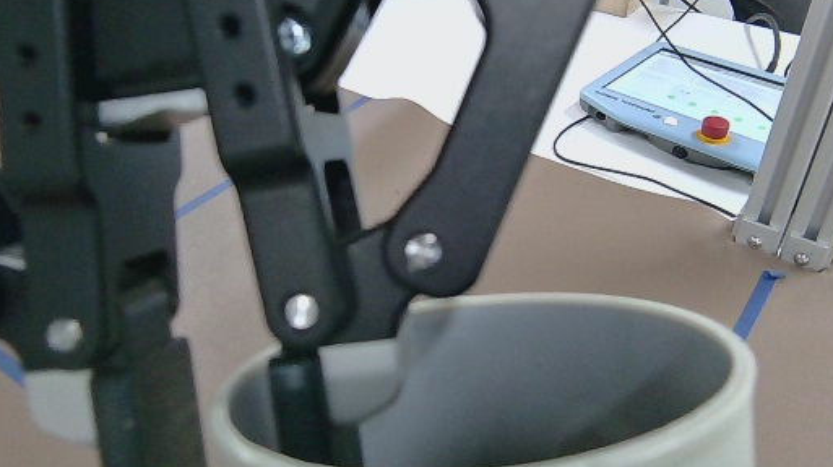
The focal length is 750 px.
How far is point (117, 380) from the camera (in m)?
0.11
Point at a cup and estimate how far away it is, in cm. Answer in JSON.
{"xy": [575, 438], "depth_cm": 16.3}
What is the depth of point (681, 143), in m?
0.83
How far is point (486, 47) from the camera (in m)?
0.10
